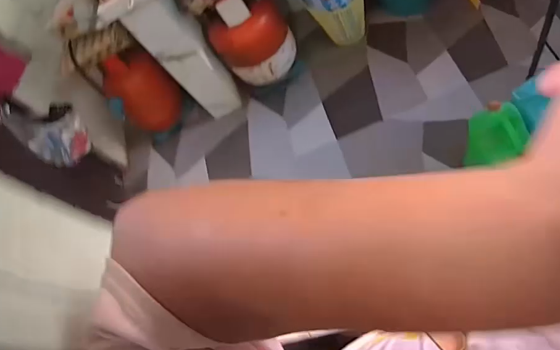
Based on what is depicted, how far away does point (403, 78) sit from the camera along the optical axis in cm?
149.7

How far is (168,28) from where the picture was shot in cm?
130.9

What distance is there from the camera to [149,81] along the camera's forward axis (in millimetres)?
1545

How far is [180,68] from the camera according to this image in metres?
1.459

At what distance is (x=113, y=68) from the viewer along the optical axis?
4.756ft

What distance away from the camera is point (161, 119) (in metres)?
1.746

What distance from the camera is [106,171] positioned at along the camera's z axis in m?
1.986

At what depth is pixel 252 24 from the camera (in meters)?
1.366
